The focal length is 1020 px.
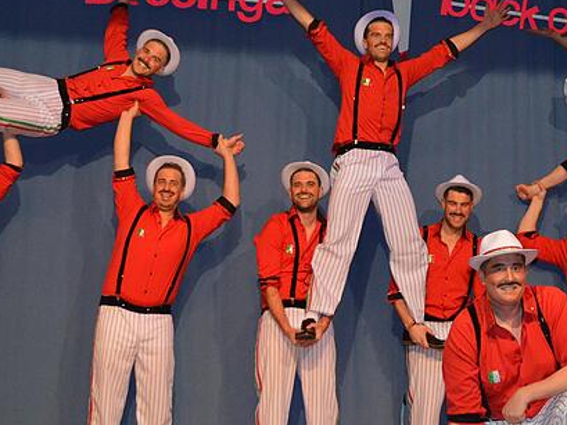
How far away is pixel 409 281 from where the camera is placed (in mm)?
5650

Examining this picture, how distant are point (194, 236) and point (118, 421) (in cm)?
108

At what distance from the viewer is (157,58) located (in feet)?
19.8

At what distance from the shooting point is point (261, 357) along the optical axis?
5551 mm

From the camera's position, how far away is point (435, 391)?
18.1ft

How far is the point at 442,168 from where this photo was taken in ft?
20.5

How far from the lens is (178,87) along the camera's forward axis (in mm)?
6332

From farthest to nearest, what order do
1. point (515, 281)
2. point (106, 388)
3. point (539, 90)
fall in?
point (539, 90) → point (106, 388) → point (515, 281)

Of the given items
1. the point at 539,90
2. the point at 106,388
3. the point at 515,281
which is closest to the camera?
the point at 515,281

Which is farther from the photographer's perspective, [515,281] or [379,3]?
[379,3]

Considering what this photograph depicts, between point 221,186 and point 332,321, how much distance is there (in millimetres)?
1111

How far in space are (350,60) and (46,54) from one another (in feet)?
6.06

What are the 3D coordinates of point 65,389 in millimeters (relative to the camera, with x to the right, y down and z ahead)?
(-1223, 1003, 5849)

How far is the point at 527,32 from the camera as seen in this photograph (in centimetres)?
650

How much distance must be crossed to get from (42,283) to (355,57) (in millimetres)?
2252

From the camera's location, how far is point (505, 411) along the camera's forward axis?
3381mm

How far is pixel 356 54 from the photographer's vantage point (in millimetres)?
6314

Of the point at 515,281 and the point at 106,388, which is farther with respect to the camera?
the point at 106,388

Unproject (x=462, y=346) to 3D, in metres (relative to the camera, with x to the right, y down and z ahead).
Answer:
(0.64, 0.48, 3.61)

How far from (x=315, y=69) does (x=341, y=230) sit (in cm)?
124

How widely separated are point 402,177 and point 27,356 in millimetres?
2367

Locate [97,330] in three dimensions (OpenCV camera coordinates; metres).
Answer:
(-0.99, 0.63, 5.54)

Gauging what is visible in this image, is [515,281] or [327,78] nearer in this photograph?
[515,281]
